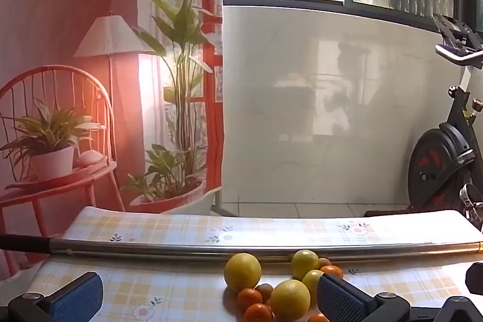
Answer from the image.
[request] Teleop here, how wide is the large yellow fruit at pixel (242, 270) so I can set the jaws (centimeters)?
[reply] 5.7 cm, roughly.
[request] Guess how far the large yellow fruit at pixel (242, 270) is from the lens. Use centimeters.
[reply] Around 47.1 cm.
